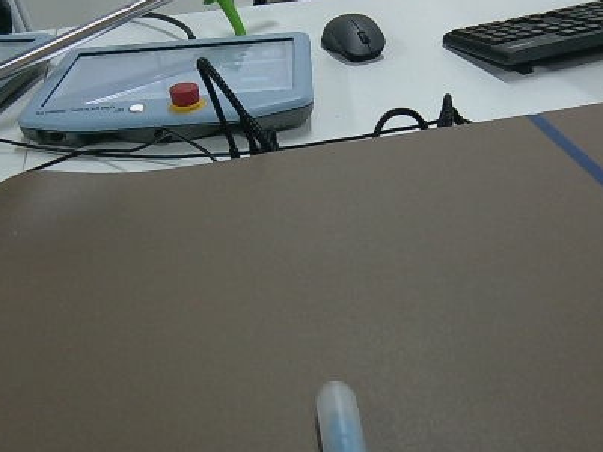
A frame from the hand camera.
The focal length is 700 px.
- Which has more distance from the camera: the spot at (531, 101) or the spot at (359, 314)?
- The spot at (531, 101).
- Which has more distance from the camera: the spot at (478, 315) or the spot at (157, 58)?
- The spot at (157, 58).
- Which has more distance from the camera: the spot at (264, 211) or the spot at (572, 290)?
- The spot at (264, 211).
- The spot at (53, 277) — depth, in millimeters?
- 356 millimeters.
